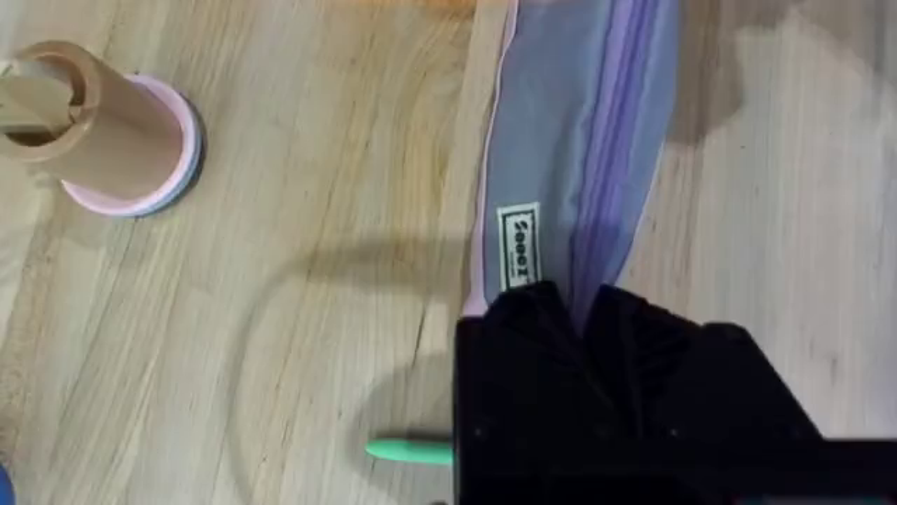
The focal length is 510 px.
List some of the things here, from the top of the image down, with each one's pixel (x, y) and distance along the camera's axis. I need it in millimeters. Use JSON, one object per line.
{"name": "pink round lid", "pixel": [187, 166], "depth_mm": 277}
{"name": "green pen", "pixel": [404, 450], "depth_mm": 255}

